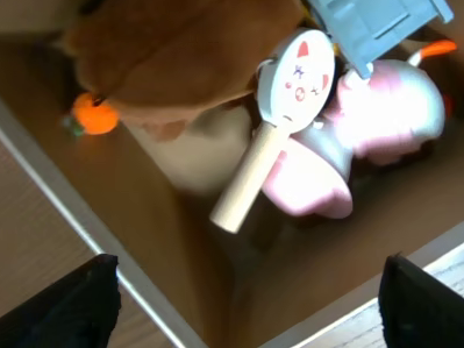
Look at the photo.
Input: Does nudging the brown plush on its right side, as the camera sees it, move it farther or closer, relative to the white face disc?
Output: Farther.
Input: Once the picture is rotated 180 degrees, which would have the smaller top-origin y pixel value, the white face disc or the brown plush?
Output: The white face disc.
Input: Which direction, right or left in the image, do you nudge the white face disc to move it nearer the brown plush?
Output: Left.
